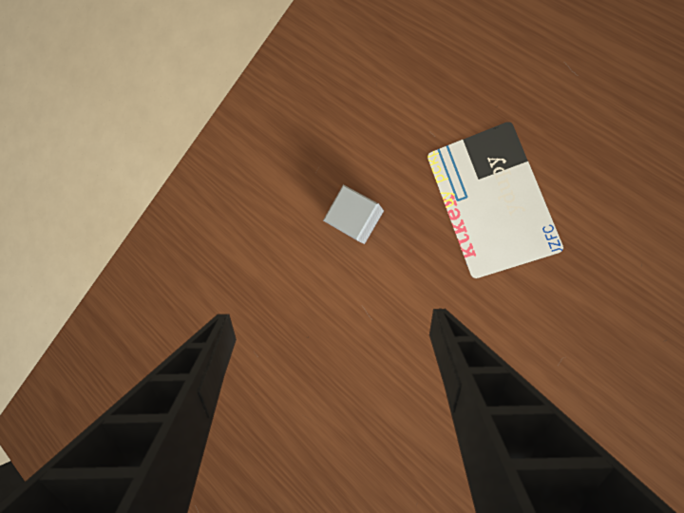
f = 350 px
Input: What's the camera depth reading for the card near (494,201)? Roughly is fine.
Output: It's about 21 cm away.
Input: Judge whether the cube near (353,214) lies more than 16 cm away from the camera.
Output: yep
Input: Give the 3D distance separating the cube near (353,214) and the card near (494,201). Roughly is fine.
Output: Somewhere around 9 cm.
